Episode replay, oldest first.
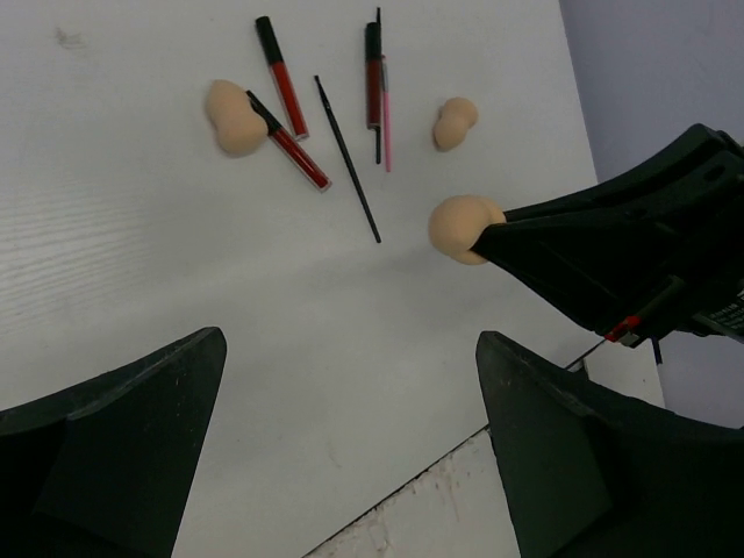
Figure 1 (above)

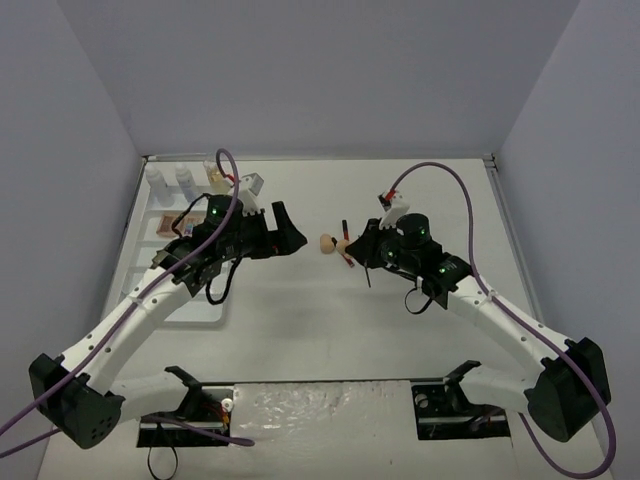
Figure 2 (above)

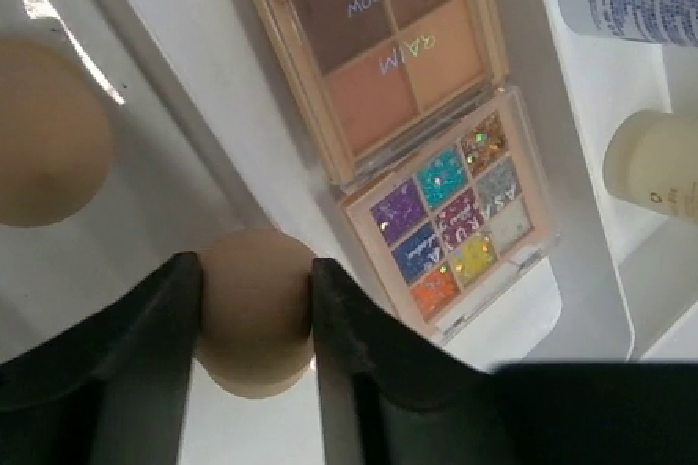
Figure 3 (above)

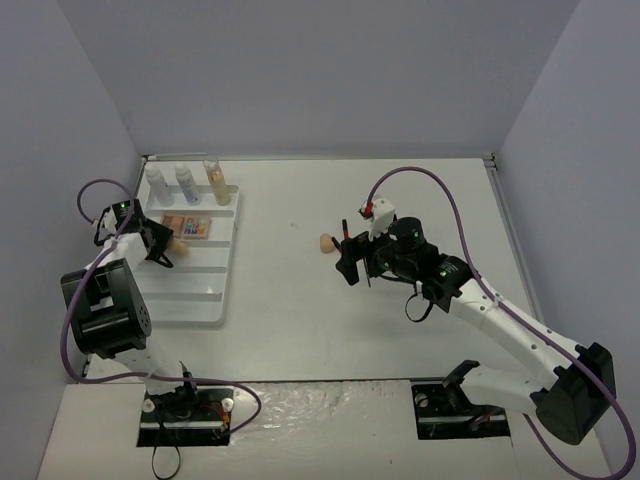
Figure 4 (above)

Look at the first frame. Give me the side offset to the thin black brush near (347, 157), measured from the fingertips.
1.5 centimeters left.
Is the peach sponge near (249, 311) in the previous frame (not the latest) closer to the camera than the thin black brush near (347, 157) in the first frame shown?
Yes.
